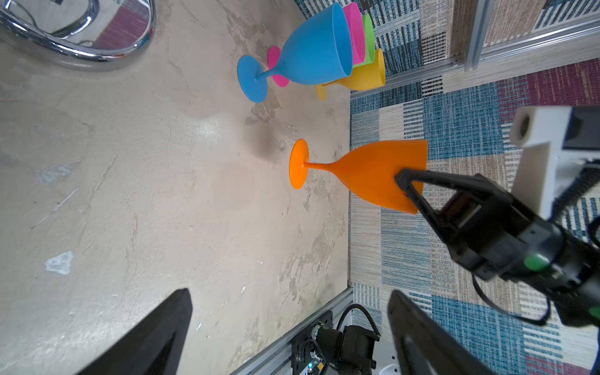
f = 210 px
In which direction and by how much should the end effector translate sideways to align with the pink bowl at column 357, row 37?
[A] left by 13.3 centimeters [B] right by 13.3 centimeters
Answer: B
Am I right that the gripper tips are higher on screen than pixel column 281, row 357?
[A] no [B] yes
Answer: B
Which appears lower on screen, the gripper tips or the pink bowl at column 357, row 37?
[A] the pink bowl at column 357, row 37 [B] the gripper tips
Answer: B
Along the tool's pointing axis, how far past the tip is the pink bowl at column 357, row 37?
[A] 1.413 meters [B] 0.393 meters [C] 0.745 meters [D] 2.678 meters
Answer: B
